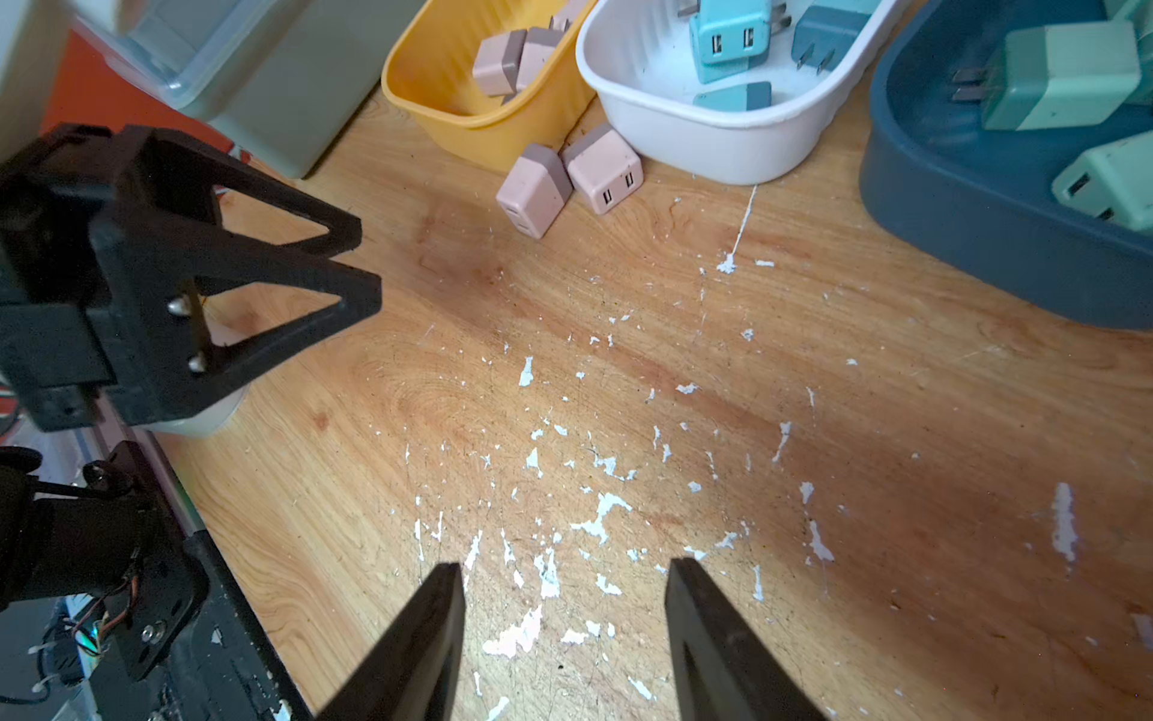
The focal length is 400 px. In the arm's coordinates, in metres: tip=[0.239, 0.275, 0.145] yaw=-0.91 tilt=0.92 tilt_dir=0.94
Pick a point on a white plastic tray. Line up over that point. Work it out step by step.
White plastic tray: pixel (634, 53)
Going straight down, the gripper lands at: (648, 559)
Offset right in the picture: about 0.016 m (measured parallel to the ground, though from here the point appears left of the landing spot)
Offset up in the picture: about 0.318 m
Picture right, in the arm's axes = (cos(yaw), sin(yaw)) = (cos(-0.91), sin(-0.91)) = (0.614, -0.790)
Picture up, in the arm's axes = (-sin(yaw), cos(yaw)) = (0.790, 0.614)
Move = offset right * picture right + offset up * picture up = 0.016 * (0.614, -0.790) + 0.318 * (0.790, 0.614) = (0.261, 0.183) m
Target = tip + move = (0.239, 0.275) + (0.261, 0.183) = (0.500, 0.458) m
Length of the move = sqrt(0.261^2 + 0.183^2) = 0.319 m
Lined up before moving (within 0.02 m)? 0.319 >= 0.02, so no
